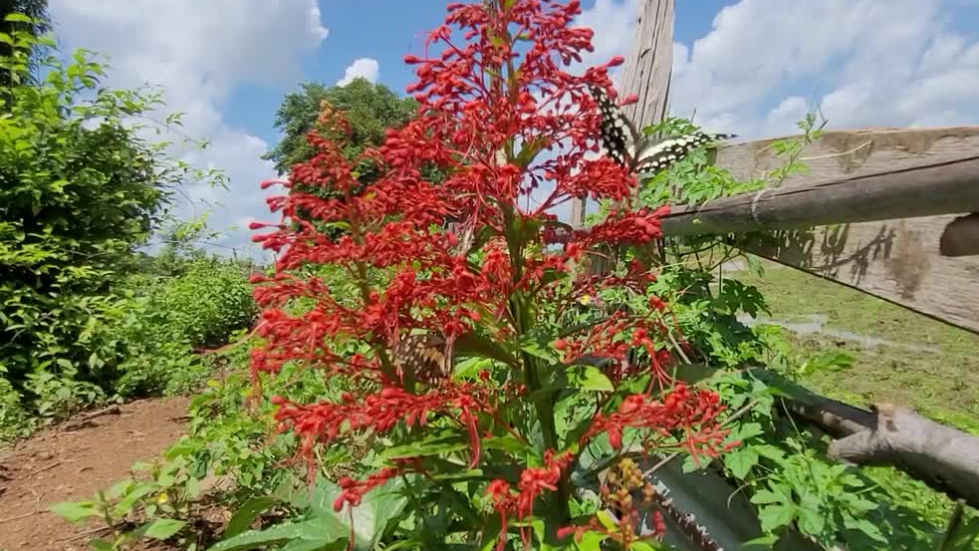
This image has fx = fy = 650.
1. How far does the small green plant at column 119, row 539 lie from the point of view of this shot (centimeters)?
approximately 69.6 cm
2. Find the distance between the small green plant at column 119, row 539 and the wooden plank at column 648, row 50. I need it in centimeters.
approximately 83.3 cm
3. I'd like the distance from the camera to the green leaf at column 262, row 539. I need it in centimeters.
approximately 48.9 cm
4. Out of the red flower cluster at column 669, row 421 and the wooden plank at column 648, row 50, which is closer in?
the red flower cluster
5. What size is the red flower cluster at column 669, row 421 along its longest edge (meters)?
approximately 0.089 m
